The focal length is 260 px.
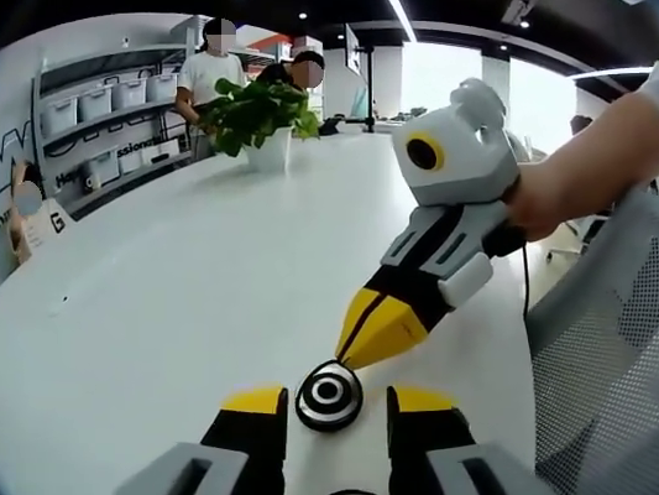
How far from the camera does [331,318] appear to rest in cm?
23.2

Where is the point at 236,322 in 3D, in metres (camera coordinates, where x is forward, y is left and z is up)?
(0.234, 0.090, -0.070)

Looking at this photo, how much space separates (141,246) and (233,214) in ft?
0.63

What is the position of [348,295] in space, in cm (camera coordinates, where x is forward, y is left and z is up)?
(26.0, -1.8, -4.8)

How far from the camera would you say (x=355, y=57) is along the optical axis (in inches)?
65.32

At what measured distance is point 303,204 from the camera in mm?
488

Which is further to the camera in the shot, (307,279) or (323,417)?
(307,279)

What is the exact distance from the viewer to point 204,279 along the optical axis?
297 mm

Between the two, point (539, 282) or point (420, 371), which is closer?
point (420, 371)

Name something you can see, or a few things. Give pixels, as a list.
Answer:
- dark outer band [329,396]

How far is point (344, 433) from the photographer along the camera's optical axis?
13.8cm

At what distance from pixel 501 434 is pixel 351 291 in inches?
7.65

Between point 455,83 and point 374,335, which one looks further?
point 455,83

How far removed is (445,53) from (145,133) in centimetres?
524.9

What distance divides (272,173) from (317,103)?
4.08 meters

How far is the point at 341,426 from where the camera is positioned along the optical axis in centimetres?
13.7

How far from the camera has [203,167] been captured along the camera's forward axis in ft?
3.28

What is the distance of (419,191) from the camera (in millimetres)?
185
